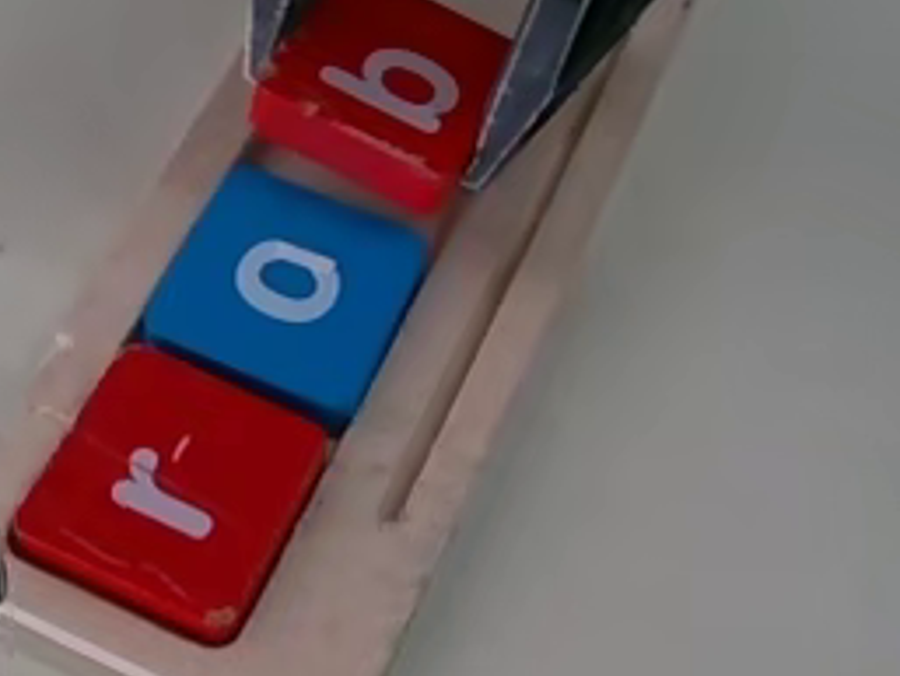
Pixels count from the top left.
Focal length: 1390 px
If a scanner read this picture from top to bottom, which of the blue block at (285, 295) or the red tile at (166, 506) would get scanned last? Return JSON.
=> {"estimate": "the red tile"}
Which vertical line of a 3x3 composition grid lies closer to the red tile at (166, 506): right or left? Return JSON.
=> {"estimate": "left"}
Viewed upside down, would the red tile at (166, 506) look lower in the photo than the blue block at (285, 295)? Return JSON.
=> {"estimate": "no"}
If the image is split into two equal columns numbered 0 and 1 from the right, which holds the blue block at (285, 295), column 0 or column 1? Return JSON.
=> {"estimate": "column 1"}
